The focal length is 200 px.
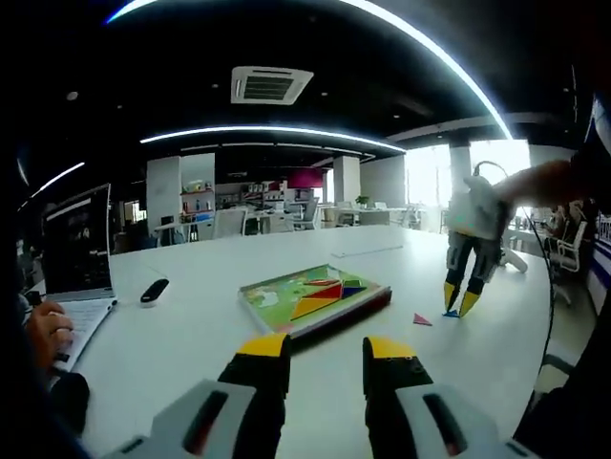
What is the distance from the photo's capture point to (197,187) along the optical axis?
3242 mm

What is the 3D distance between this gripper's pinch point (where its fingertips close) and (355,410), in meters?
0.102

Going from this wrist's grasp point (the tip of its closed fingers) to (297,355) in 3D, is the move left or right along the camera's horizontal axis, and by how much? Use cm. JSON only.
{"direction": "left", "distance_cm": 2.6}

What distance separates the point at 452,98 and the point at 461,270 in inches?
136.61

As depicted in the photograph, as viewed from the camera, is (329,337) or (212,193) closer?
(329,337)

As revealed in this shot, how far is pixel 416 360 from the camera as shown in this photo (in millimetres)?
79

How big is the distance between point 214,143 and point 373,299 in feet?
17.049

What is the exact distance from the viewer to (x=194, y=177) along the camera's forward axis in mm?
3229

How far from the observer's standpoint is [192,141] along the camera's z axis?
136.71 inches

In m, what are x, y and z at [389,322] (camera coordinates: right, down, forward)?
(0.101, 0.114, 0.273)

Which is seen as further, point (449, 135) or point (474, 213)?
point (449, 135)

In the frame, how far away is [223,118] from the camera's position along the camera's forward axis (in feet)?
8.958

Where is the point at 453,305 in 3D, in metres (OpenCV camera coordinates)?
(0.236, 0.105, 0.291)

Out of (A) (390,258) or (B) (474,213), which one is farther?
(A) (390,258)

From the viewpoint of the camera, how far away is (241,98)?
6.713 ft

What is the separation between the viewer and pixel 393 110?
111.70 inches

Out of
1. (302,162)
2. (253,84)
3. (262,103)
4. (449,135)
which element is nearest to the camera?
(253,84)

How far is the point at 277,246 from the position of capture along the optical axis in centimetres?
79.0

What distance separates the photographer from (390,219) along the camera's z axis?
3976 millimetres

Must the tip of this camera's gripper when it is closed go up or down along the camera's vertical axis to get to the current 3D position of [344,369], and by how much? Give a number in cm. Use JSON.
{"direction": "down", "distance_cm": 8.4}

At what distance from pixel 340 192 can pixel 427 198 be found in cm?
247.5

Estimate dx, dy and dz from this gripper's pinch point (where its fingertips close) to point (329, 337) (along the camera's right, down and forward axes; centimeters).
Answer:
(1.4, 7.1, 12.6)

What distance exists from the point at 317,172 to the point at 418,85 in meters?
2.249

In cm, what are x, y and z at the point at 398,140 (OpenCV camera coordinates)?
(189.2, -258.8, 417.5)

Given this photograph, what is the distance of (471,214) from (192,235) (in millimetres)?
4227

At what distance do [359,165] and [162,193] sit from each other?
5579 millimetres

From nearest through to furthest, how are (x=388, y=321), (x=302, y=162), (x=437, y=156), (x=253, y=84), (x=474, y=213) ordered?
(x=474, y=213)
(x=388, y=321)
(x=253, y=84)
(x=437, y=156)
(x=302, y=162)
